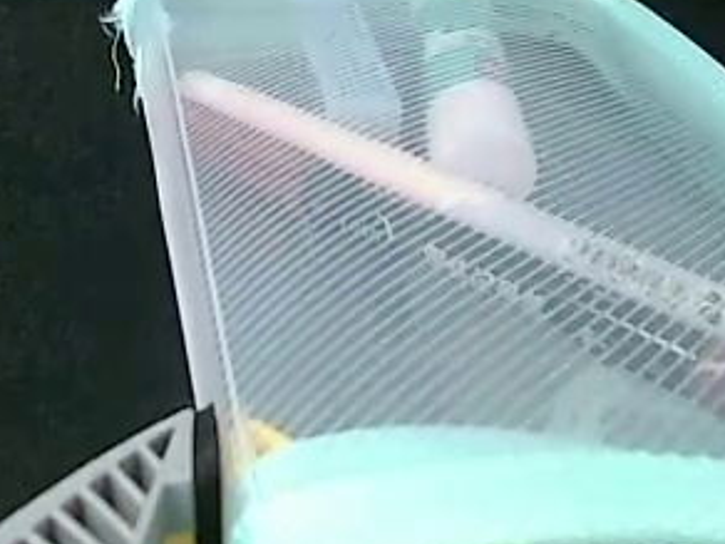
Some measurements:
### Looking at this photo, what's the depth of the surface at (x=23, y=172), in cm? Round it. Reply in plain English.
It's roughly 27 cm from the lens.

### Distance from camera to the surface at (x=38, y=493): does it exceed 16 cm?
Yes

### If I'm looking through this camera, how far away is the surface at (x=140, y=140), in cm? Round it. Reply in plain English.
About 28 cm.

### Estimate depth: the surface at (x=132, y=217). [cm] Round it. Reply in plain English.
Depth: 28 cm.

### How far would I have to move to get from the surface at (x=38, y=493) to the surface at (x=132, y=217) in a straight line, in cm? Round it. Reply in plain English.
They're about 7 cm apart.

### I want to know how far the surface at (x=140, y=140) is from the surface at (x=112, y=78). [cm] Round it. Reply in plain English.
Roughly 2 cm.

